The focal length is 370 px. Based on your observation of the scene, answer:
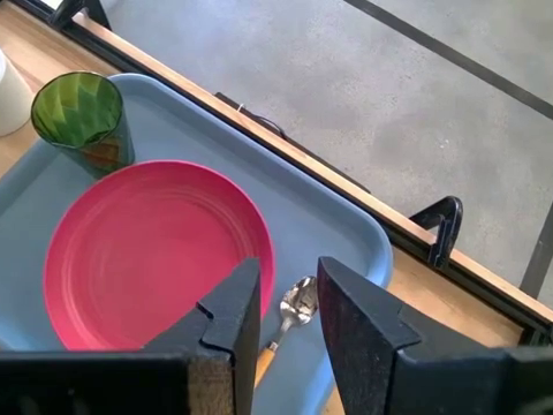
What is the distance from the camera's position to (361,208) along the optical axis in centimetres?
49.5

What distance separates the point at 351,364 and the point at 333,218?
407 millimetres

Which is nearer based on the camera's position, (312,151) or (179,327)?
(179,327)

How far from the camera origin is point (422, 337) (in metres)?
0.064

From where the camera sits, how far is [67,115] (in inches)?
15.13

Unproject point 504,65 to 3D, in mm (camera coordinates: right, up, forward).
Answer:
(1019, 639, 1735)

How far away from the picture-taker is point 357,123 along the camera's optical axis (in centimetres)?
153.8

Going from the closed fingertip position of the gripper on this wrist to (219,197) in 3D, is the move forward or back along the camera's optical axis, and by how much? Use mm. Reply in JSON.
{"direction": "forward", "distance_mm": 344}

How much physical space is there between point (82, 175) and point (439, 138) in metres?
1.448

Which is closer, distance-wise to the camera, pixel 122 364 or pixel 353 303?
pixel 122 364

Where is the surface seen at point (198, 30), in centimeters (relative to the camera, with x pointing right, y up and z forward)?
(-33.5, 75.8, 158.9)

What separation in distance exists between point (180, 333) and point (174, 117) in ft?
1.557

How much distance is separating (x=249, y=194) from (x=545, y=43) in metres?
1.991

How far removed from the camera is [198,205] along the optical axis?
0.458 metres

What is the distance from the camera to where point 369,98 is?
158.5 cm

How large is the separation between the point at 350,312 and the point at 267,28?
1.755 m

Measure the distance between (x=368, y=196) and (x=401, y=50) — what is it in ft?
4.706

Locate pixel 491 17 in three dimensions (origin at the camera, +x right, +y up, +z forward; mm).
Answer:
(1010, 894, 1818)

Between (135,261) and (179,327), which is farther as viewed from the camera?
(135,261)

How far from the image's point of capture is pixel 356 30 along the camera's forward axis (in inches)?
66.66

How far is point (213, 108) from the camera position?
19.84 inches

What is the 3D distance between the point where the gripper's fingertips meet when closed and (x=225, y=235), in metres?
0.350

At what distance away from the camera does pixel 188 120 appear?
495mm

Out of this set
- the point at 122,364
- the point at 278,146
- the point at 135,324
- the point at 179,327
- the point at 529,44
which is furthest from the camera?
the point at 529,44

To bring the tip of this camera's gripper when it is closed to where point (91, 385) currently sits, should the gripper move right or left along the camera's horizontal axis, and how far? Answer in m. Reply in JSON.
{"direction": "left", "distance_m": 0.022}

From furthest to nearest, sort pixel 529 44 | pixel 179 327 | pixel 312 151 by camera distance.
pixel 529 44
pixel 312 151
pixel 179 327

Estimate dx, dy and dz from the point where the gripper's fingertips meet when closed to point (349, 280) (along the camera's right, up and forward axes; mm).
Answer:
(13, 2, -20)
